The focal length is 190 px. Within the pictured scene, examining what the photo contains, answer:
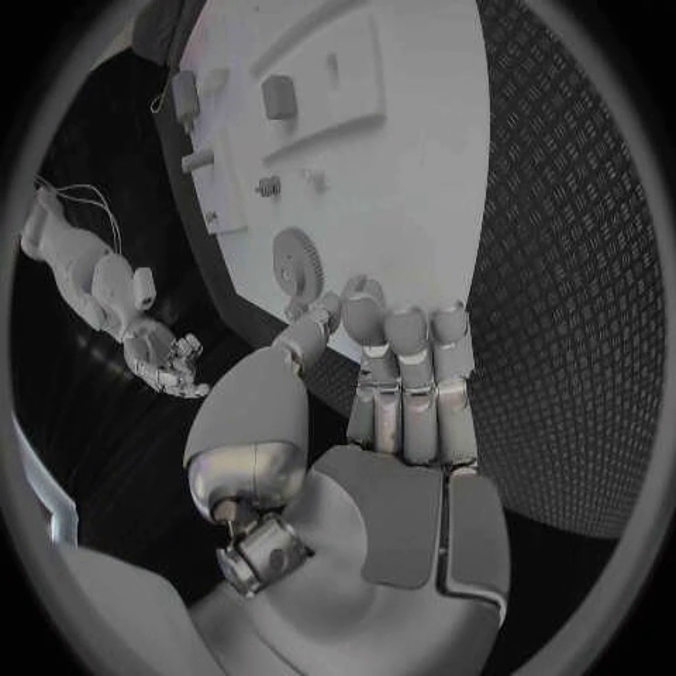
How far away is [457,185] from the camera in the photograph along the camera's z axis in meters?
0.071

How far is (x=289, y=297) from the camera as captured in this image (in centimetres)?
22.4

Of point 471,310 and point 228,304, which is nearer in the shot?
point 471,310

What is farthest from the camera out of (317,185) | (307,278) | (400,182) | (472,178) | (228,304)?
(228,304)

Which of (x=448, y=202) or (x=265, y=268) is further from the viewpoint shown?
(x=265, y=268)

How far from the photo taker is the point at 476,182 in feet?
0.212

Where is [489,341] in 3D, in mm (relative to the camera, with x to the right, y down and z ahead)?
(95, 2, 100)

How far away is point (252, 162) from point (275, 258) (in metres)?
0.081

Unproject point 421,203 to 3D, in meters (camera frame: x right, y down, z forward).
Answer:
(0.044, -0.058, 0.088)

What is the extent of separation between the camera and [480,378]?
0.378ft

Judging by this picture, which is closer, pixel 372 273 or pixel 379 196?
pixel 379 196

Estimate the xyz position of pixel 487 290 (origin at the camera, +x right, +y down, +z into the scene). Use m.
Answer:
(0.084, -0.022, 0.089)

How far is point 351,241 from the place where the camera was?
0.426 ft

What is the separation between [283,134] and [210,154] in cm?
12.5

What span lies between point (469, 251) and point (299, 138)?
0.123 metres

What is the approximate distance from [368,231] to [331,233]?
0.104 ft

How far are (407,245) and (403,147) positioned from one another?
0.149ft

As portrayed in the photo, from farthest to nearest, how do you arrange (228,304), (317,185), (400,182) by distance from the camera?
(228,304)
(317,185)
(400,182)

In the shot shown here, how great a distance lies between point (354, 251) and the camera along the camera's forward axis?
0.133 meters

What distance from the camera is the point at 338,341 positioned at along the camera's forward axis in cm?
20.3

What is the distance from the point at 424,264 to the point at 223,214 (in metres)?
0.250

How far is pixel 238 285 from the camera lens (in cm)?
32.6

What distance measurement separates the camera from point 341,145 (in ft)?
0.312
